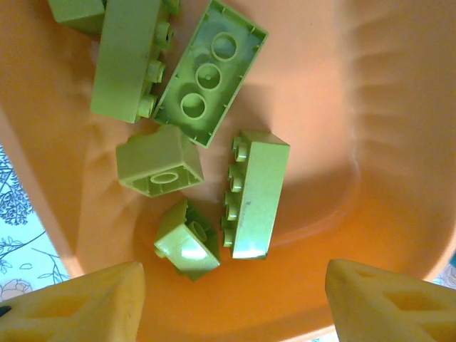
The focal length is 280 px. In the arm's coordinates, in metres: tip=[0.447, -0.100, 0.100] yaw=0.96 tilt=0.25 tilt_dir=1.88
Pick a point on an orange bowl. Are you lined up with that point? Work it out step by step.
Orange bowl: at (384, 106)
Where the gripper would land: (214, 196)
Gap right in the picture ≈ 0.088 m
Gap up in the picture ≈ 0.053 m
Picture right, in the arm's axes = (cos(yaw), sin(yaw)) = (cos(0.96), sin(0.96)) = (0.574, 0.819)
Picture up, in the arm's axes = (-sin(yaw), cos(yaw)) = (-0.819, 0.574)
Move = gap right × picture right + gap up × picture up = 0.088 × (0.574, 0.819) + 0.053 × (-0.819, 0.574) = (0.007, 0.102) m
Goal = tip + move = (0.447, -0.100) + (0.007, 0.102) = (0.454, 0.002) m
Distance to move = √(0.007² + 0.102²) = 0.102 m
Lined up (within 0.02 m)? 0.102 ≥ 0.02, so no
